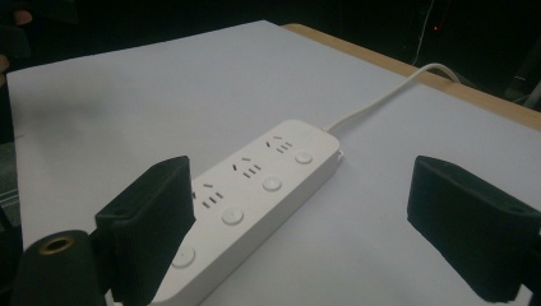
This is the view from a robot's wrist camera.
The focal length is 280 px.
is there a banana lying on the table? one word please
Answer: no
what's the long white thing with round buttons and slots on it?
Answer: a power strip
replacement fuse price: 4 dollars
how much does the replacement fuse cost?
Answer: the replacement fuse costs 4 dollars.
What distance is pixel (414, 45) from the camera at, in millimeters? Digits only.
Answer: 1661
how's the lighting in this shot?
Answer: dim, with a dark background
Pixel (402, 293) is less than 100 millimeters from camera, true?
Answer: no
